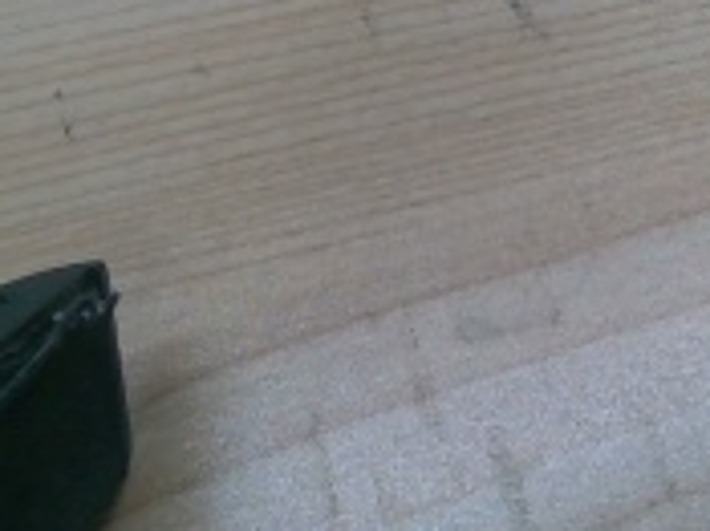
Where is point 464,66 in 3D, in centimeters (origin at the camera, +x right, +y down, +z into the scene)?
(1.5, -2.7, 11.8)

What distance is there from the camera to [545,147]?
11.1cm

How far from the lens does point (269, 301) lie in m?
0.11

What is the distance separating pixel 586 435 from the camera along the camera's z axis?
0.10 m

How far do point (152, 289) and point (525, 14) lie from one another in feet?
0.20

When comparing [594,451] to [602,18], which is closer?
[594,451]

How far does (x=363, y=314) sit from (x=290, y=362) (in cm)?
1.0

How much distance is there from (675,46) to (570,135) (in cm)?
2.1

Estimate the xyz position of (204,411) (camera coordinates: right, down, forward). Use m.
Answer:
(-0.016, 0.016, 0.102)

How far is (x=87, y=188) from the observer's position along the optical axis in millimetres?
116

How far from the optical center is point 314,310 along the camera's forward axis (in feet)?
0.34

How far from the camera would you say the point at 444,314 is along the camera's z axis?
103mm

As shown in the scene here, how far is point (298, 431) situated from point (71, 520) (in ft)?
0.09

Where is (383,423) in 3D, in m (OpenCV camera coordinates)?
(0.003, 0.017, 0.098)

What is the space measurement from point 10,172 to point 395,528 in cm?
6.8

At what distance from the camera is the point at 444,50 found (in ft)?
0.39

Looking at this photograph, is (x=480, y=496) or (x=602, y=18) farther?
(x=602, y=18)

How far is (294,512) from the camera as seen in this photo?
0.313ft

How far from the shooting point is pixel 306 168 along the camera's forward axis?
11.4 centimetres

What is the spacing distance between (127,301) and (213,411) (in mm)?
18
